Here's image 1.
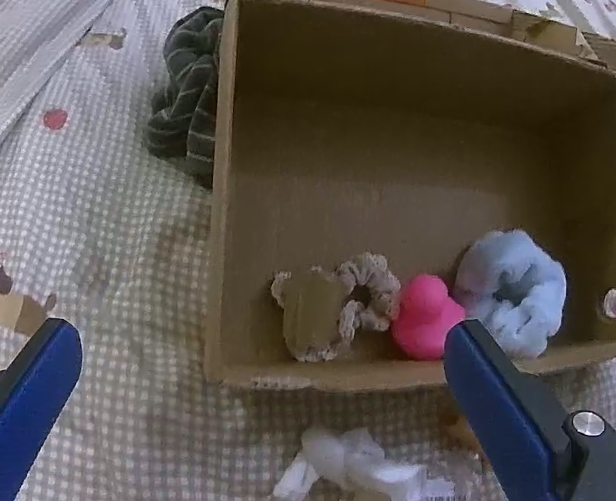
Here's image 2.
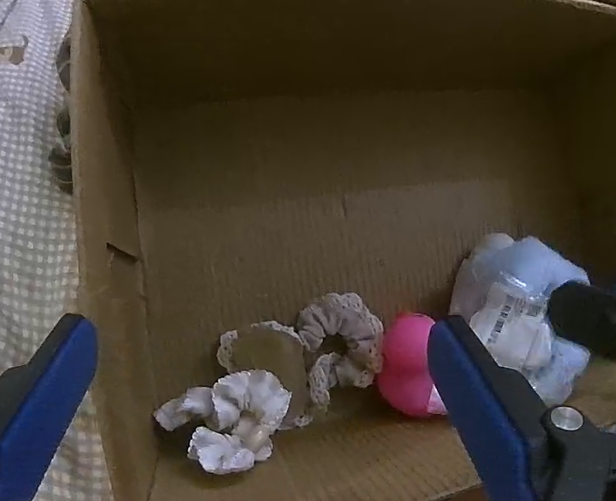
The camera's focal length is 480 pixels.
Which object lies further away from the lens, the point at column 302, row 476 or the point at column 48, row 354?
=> point at column 302, row 476
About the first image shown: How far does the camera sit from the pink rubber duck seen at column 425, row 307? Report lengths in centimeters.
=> 27.3
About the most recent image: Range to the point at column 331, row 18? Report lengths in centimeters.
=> 17.1
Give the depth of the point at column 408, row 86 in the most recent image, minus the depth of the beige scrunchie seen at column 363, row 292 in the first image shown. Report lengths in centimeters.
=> -4.2
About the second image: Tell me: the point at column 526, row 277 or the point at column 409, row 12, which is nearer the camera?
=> point at column 409, row 12
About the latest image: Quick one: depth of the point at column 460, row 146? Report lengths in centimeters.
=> 26.5
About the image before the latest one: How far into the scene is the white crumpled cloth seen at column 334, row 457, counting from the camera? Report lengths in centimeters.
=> 22.4
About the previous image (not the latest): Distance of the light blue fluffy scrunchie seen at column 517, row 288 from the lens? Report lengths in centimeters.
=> 27.9
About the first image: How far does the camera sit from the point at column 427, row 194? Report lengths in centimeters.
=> 32.6
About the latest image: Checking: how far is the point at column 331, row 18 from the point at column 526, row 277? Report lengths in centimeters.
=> 14.3
